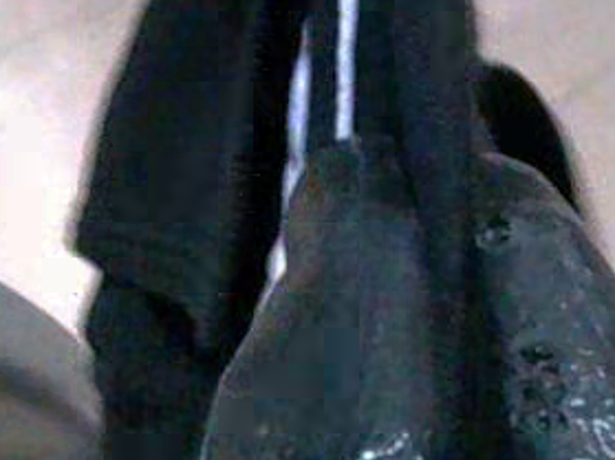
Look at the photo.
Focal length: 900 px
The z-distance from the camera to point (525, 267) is 68 millimeters.
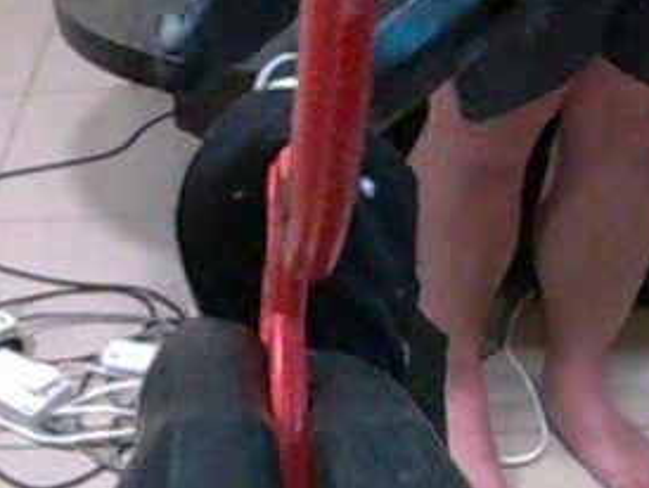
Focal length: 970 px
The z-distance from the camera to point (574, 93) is 1012 millimeters.
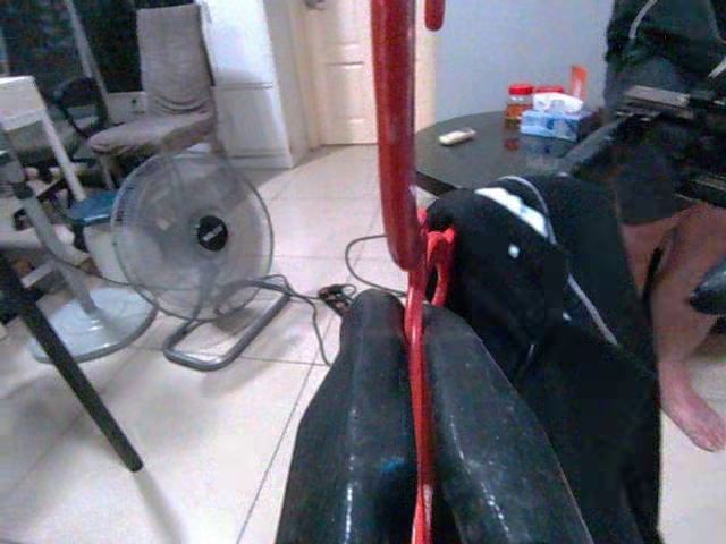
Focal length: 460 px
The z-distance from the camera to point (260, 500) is 904 millimeters.
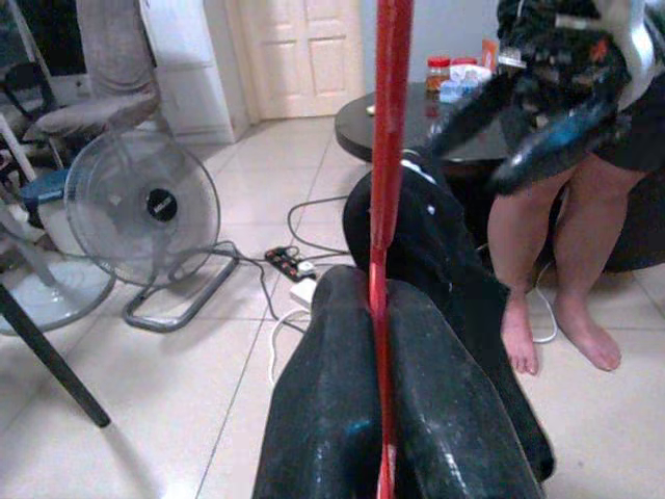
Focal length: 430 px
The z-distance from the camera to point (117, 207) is 1101 millimeters.
